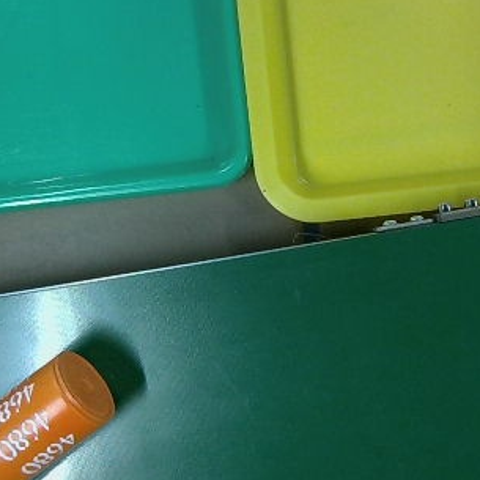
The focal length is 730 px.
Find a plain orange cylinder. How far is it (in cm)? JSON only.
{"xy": [32, 427], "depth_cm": 39.8}
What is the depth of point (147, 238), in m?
0.48
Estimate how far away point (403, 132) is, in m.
0.47
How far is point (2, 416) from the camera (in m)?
0.40
